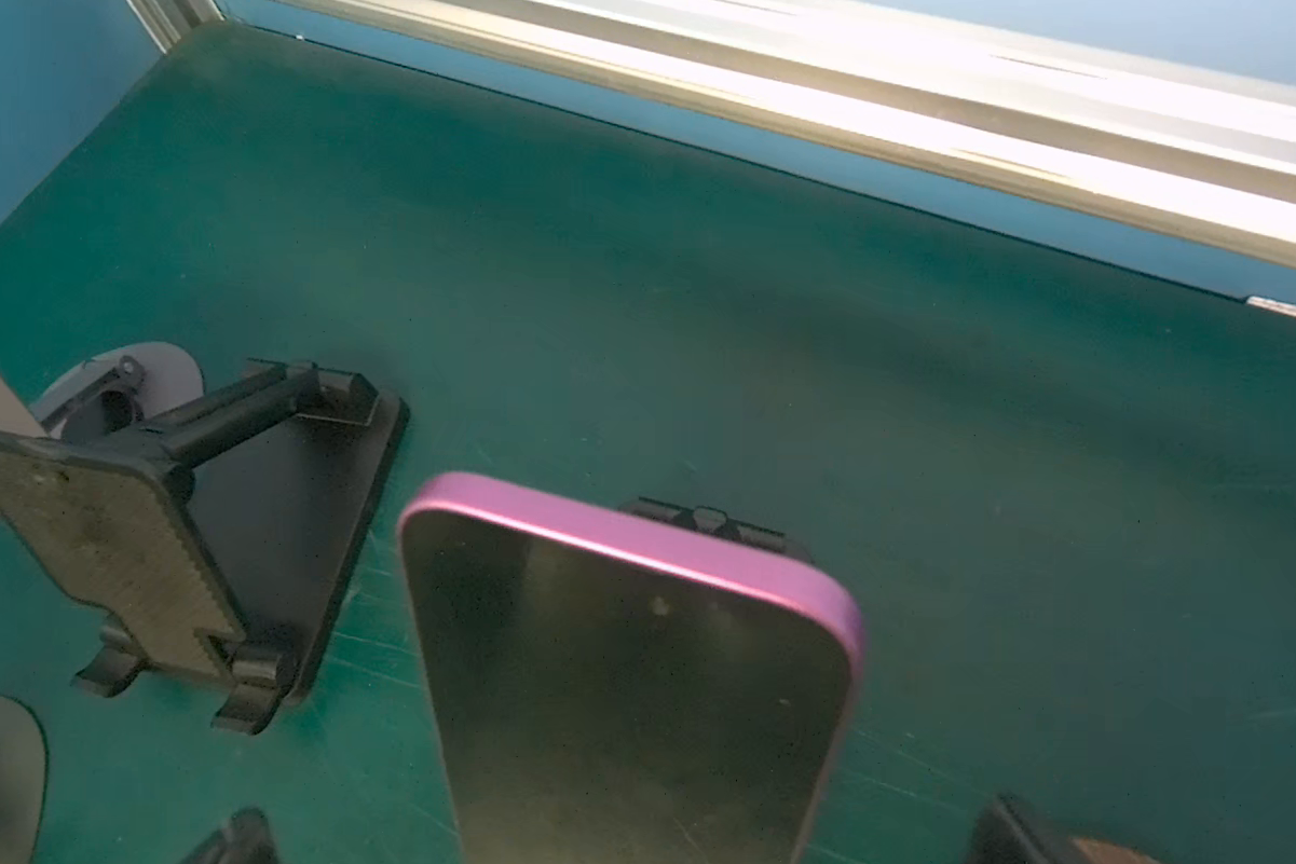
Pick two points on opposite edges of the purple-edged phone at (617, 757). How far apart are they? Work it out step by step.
Real size ~ 7.0 cm
Edges: (430, 699), (810, 818)
Size in pixels = sqrt((810 - 430)**2 + (818 - 699)**2) = 398 px
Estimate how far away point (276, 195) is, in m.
0.363
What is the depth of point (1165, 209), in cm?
20.9
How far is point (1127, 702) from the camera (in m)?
0.217
